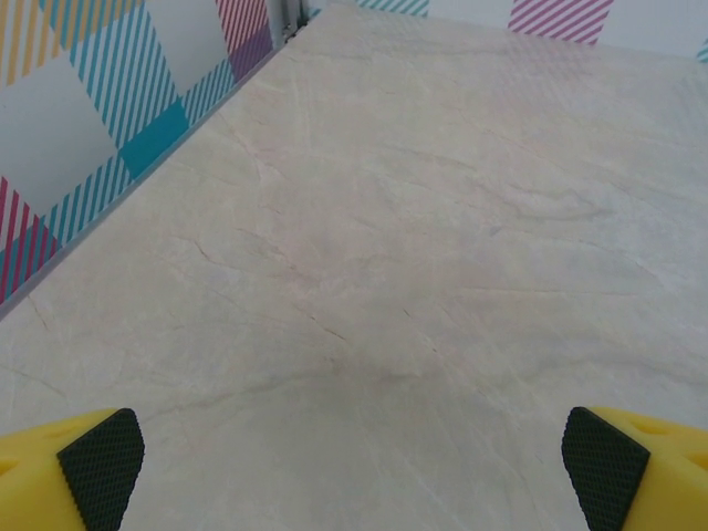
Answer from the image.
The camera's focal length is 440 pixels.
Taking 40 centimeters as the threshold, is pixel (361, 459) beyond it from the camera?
No.
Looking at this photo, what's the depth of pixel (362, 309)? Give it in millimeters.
258 millimeters.
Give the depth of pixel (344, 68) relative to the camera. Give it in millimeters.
421 millimeters.
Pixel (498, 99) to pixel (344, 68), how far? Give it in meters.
0.149 meters.
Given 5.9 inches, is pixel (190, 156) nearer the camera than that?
No.
